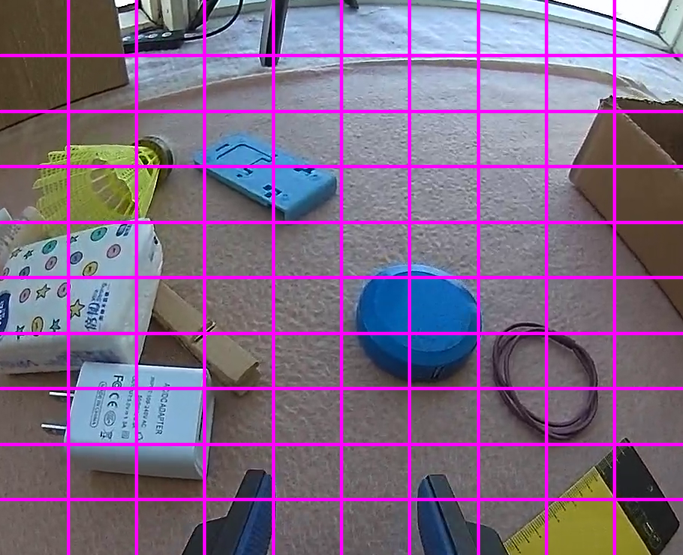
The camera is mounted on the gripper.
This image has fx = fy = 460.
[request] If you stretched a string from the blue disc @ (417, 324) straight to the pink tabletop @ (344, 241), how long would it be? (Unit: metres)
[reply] 0.062 meters.
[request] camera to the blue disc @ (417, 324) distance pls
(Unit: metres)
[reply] 0.173 meters.
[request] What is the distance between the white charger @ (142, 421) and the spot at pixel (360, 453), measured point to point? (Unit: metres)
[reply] 0.075 meters.
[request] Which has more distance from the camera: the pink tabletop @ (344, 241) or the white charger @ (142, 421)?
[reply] The pink tabletop.
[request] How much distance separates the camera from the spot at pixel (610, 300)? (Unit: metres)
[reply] 0.211 meters.
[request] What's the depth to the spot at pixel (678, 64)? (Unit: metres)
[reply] 0.646 meters.
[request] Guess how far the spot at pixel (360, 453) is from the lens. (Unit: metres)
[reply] 0.152 meters.
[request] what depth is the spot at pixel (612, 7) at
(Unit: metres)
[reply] 0.627 meters.
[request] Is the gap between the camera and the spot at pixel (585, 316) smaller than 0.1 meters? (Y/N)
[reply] N.
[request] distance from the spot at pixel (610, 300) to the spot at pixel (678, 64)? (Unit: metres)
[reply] 0.798 meters.
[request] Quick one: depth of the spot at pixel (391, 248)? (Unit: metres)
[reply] 0.216 meters.
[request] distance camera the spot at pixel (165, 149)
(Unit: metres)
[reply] 0.224 meters.
